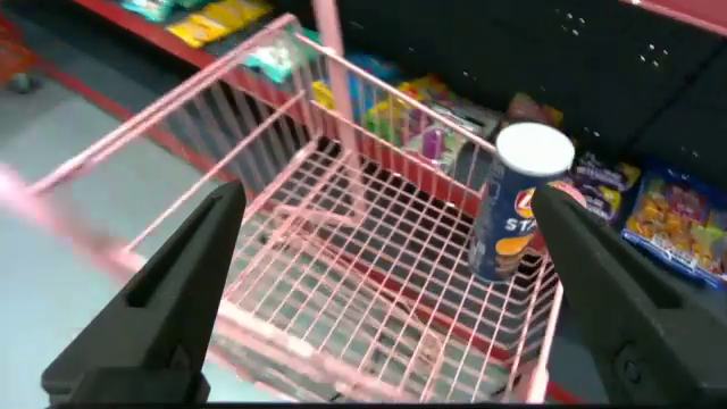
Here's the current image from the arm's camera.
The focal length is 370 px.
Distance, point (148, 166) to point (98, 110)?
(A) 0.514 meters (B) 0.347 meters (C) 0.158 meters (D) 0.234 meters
(B) 0.347 meters
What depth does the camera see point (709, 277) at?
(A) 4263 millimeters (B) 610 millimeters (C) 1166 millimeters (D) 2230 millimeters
(B) 610 millimeters
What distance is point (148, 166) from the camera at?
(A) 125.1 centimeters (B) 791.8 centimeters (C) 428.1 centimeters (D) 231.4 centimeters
(A) 125.1 centimeters
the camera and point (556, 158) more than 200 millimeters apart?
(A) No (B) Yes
(B) Yes
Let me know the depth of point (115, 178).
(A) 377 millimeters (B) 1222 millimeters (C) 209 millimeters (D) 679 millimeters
(B) 1222 millimeters
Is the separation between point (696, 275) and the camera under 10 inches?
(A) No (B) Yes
(A) No
